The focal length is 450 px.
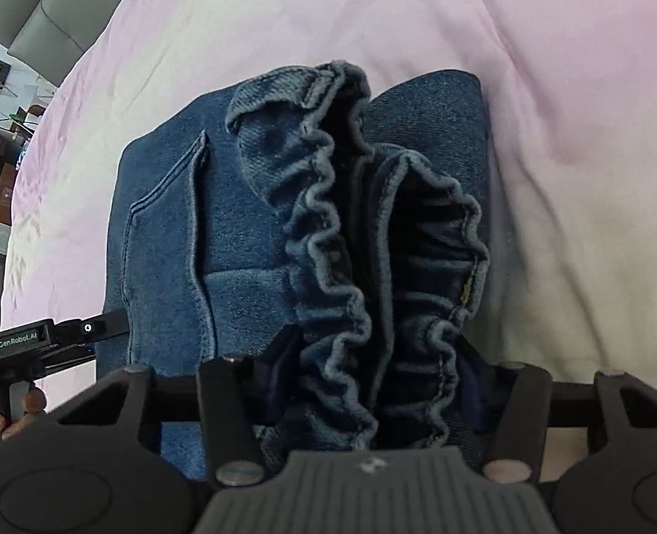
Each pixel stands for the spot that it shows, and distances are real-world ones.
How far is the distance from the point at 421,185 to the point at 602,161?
63 millimetres

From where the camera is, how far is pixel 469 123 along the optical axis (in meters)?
0.143

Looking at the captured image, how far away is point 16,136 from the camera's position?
58.08 inches

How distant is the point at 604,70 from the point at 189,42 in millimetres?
375

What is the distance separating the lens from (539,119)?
143 millimetres

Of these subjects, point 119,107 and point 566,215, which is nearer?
point 566,215

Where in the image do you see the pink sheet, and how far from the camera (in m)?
(624, 69), 0.121 m

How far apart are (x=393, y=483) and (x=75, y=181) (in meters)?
0.646

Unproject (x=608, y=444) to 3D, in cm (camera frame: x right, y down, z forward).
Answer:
(4.2, 2.9, 5.8)

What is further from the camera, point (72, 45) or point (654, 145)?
point (72, 45)

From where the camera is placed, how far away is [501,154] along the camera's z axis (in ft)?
0.482

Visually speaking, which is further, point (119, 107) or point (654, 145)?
point (119, 107)

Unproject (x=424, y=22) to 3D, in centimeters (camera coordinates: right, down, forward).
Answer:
(4.3, -11.4, 19.0)

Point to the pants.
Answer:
[235, 239]

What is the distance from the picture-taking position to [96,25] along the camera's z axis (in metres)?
0.905

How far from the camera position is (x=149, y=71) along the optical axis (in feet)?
1.484

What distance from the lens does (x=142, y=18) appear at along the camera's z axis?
1.816ft

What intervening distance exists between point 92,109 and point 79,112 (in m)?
0.095

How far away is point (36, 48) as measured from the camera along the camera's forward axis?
1018 millimetres
